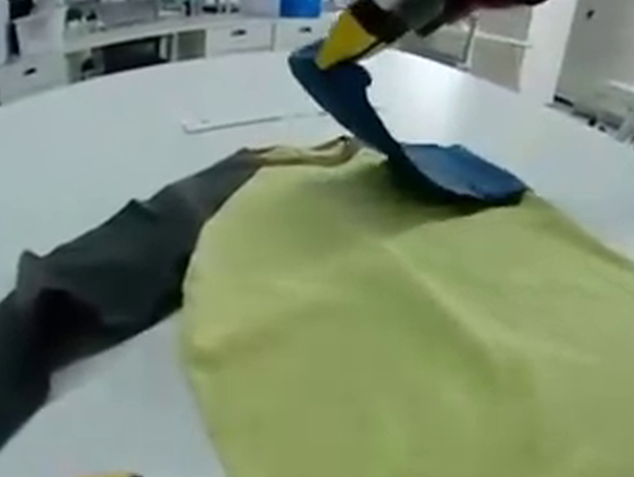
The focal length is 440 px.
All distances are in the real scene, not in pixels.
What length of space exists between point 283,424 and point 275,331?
60 mm

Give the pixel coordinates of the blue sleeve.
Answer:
(399, 153)

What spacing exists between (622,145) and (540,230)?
0.525m

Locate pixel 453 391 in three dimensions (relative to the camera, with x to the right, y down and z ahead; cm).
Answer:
(6.9, 7.8, 20.6)

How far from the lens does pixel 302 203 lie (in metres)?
0.363

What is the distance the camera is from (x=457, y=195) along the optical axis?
384 millimetres

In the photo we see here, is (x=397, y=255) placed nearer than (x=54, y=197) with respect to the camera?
Yes

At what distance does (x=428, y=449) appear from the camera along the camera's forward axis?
0.177m

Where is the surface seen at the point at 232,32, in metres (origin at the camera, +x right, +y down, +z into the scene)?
(-0.519, -1.189, 2.289)

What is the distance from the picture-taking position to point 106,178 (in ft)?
1.396

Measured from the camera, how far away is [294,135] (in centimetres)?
52.6

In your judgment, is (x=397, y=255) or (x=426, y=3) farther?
(x=397, y=255)

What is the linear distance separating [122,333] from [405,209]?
241mm

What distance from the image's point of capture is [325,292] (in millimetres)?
269

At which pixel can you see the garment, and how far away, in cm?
[434, 372], 21.7 cm

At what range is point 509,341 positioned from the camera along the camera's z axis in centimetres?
23.5

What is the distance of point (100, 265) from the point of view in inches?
11.31

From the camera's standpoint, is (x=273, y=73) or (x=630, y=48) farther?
(x=630, y=48)

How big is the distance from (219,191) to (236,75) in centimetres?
55.5
